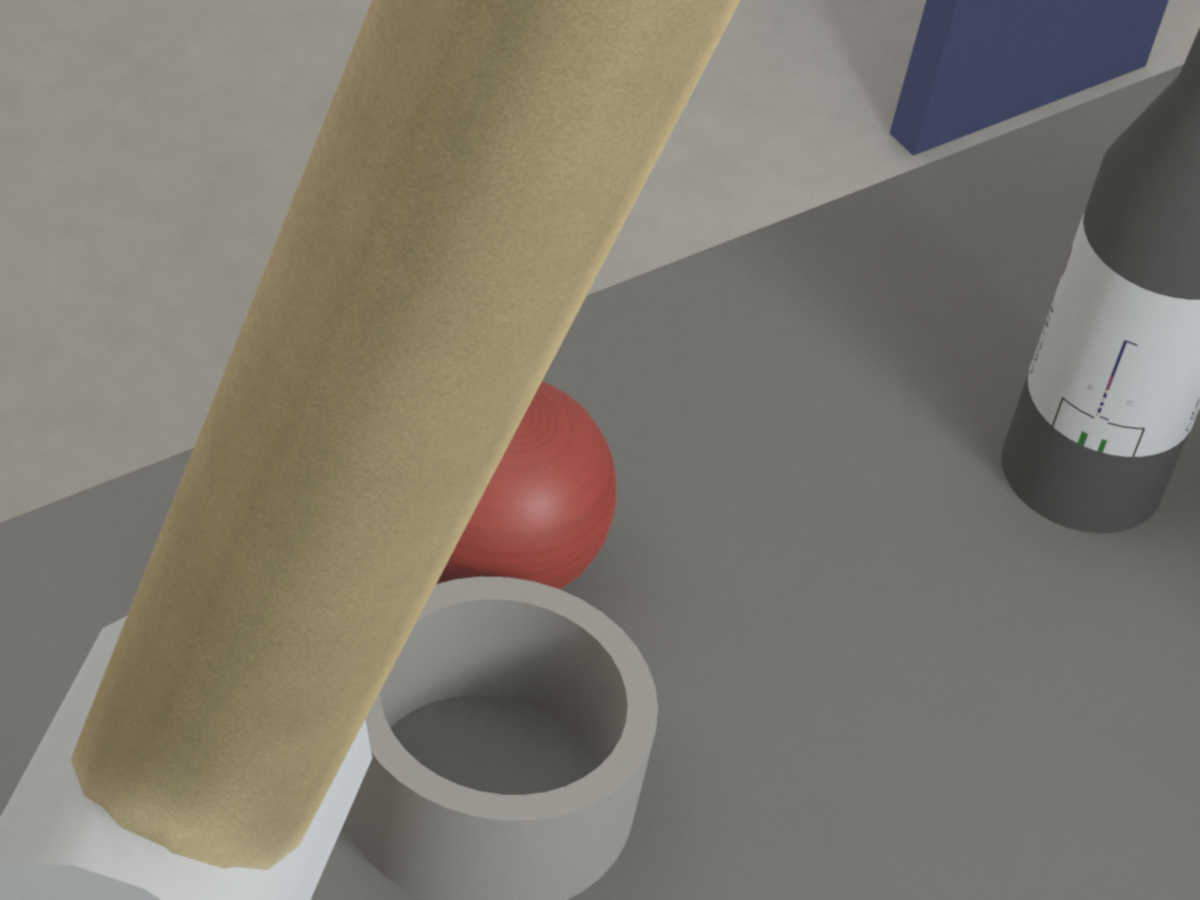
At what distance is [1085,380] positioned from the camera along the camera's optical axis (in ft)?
3.310

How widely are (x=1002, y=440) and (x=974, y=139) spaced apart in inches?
58.24

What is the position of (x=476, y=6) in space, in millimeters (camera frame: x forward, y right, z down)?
(503, -21, -75)

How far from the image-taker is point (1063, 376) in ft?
3.334

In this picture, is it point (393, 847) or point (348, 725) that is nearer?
point (348, 725)

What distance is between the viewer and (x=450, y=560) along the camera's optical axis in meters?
0.949

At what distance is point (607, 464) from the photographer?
0.967 metres

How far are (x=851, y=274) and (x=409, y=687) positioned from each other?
0.927ft

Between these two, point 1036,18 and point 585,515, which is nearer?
point 585,515

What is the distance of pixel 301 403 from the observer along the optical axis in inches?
22.92

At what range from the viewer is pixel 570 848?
0.891 meters

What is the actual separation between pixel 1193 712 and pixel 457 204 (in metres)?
0.537

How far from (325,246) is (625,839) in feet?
1.332

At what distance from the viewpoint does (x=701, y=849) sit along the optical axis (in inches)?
36.76

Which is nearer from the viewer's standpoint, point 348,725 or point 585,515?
point 348,725

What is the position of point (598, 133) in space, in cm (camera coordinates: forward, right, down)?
(52.1, 0.0, -5.5)

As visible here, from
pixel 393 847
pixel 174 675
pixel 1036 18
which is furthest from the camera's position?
pixel 1036 18

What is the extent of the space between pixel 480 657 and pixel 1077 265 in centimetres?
24.0

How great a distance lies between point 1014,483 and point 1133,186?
0.143 metres

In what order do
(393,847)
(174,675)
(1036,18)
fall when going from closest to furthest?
(174,675) < (393,847) < (1036,18)

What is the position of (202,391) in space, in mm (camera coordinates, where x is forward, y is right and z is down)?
(2193, -293, -43)

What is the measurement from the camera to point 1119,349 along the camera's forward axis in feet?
3.256

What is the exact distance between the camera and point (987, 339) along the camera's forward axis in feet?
3.662
